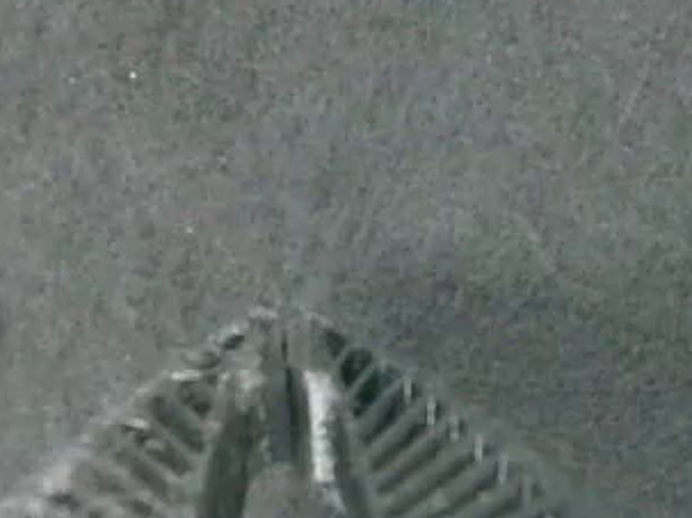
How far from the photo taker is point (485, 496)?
99 mm

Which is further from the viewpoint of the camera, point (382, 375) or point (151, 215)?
point (151, 215)

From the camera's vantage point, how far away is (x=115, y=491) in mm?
100

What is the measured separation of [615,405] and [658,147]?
0.038 meters

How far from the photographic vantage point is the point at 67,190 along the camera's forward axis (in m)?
0.142

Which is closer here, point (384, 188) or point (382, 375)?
point (382, 375)

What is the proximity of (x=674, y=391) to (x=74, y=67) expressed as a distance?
96 millimetres

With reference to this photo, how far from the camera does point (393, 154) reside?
0.477 feet

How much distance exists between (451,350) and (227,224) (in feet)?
0.118

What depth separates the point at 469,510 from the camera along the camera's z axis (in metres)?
0.097

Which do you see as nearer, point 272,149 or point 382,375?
point 382,375

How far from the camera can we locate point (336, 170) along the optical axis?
145 mm

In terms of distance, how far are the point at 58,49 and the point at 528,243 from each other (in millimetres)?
71

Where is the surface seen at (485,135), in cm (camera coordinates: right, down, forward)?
(2.0, -1.8, 14.6)

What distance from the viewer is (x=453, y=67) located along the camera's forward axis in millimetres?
146

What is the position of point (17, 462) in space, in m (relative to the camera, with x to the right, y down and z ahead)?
(-0.044, 0.027, 0.143)

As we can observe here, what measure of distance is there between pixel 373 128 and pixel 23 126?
0.156ft

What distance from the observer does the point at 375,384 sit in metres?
0.118

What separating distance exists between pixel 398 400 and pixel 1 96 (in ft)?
0.228

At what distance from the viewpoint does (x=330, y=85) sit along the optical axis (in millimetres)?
144

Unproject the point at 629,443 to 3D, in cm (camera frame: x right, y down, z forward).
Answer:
(4.1, 2.6, 15.0)
